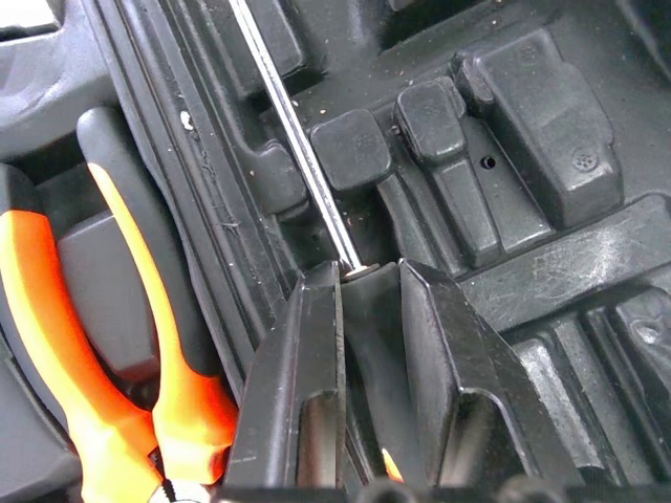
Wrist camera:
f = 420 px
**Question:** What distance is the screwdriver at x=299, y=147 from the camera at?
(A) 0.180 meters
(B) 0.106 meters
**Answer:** (B)

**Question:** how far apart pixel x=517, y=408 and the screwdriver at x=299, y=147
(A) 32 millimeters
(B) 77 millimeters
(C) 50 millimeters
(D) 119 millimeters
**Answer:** (B)

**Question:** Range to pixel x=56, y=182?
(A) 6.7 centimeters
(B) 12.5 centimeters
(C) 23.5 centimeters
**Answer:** (B)

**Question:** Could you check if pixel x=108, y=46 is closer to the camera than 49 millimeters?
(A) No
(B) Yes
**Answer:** (A)

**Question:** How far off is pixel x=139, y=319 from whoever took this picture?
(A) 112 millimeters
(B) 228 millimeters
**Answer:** (A)

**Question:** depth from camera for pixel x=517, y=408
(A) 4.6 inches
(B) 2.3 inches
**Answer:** (B)

